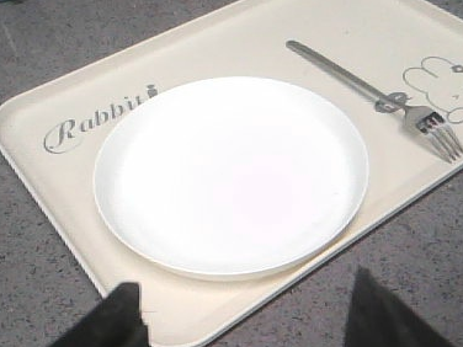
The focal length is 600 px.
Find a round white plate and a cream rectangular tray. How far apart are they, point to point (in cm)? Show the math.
Round white plate: at (232, 176), depth ≈ 41.3 cm
Cream rectangular tray: at (404, 44), depth ≈ 51.2 cm
Offset across the image ≈ 18.2 cm
Depth offset = 51.2 - 41.3 = 9.9 cm
Total distance = √(offset across the image² + depth offset²) = √(18.2² + 9.9²) = 20.7 cm
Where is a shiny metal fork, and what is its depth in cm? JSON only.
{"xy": [420, 118], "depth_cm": 43.0}
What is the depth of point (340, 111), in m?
0.431
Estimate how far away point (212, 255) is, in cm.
36.9
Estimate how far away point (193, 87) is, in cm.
45.9
